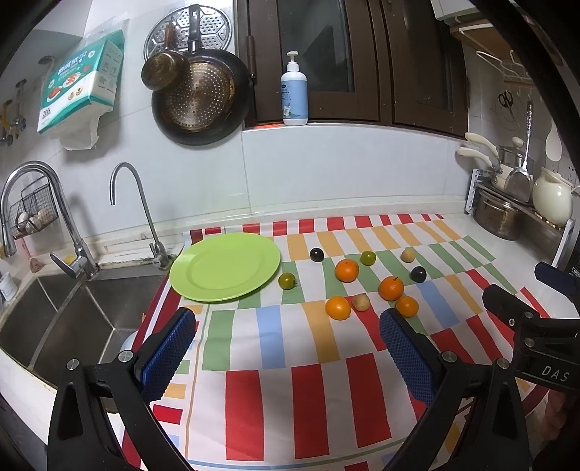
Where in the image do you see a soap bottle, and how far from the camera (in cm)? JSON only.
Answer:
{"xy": [294, 94], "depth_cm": 41.2}

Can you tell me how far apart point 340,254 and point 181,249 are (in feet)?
1.238

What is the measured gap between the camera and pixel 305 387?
0.717ft

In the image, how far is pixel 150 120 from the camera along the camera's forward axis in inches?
15.15

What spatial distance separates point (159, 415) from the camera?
0.175m

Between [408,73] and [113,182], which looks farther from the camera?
[408,73]

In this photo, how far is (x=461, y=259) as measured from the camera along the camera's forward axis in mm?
391

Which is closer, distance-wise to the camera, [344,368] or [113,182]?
[344,368]

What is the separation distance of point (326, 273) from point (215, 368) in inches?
9.78

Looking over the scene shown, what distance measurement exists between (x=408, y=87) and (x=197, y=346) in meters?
0.793

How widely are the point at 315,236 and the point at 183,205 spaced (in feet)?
1.097

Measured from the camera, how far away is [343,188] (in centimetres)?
53.9

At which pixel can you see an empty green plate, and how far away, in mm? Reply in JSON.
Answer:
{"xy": [224, 266], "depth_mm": 429}

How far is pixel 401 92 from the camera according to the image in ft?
1.523

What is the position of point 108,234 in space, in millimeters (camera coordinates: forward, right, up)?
(508, -536, 35)

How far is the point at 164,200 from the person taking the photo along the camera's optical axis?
0.493 meters

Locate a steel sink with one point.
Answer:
(72,315)

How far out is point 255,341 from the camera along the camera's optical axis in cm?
28.0

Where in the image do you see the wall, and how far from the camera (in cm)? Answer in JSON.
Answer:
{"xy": [196, 175], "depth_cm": 47.5}

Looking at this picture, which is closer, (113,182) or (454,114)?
(113,182)

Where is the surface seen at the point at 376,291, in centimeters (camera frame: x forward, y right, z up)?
(34.4, 14.8, -7.6)
